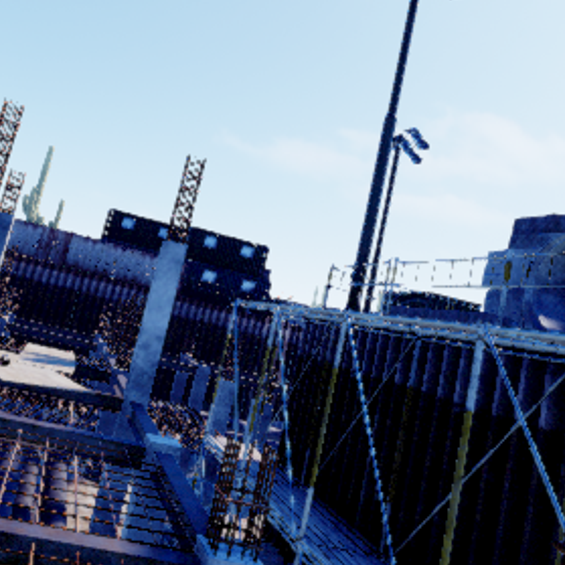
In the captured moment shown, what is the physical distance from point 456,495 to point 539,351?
283cm

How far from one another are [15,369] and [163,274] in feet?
14.7

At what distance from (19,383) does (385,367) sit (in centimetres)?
887

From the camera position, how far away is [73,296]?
3943 centimetres

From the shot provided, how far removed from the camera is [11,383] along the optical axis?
15813mm

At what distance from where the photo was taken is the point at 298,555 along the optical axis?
1183 cm

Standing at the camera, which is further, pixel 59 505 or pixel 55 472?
pixel 55 472

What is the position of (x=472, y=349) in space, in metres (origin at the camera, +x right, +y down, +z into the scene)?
(2.97, 0.98, 11.05)

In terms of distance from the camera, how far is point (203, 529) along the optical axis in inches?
327

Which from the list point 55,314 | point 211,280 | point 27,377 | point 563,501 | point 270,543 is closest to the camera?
point 563,501

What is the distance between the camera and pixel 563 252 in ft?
33.4

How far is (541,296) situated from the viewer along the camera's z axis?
1111 cm

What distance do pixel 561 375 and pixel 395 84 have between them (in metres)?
11.4

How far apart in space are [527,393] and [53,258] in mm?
36590

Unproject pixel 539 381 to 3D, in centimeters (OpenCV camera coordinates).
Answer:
(354, 130, 989)

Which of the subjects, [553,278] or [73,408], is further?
[73,408]

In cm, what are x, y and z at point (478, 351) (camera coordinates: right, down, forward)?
(231, 76, 832)

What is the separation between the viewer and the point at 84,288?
39620mm

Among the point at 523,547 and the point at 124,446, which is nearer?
the point at 523,547

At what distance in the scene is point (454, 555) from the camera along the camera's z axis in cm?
1071

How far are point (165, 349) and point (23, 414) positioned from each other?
65.8ft

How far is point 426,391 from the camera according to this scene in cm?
1230

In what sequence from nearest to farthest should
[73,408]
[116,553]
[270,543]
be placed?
1. [116,553]
2. [270,543]
3. [73,408]
